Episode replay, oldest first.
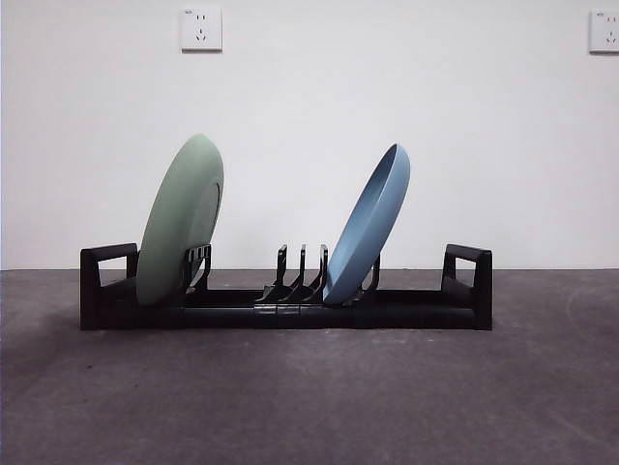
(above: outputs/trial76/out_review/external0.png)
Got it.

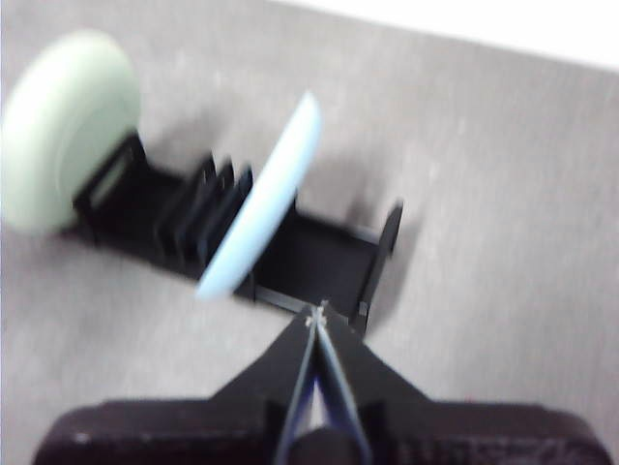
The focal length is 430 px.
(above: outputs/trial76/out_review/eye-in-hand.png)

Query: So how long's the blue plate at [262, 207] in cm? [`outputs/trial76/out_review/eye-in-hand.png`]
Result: around 17.3 centimeters
